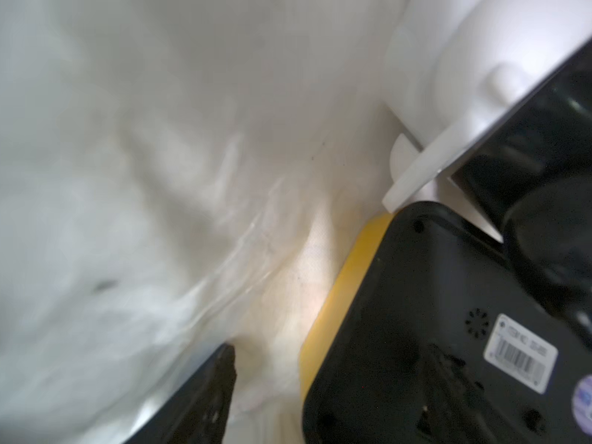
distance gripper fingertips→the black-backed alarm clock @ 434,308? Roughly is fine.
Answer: 2 inches
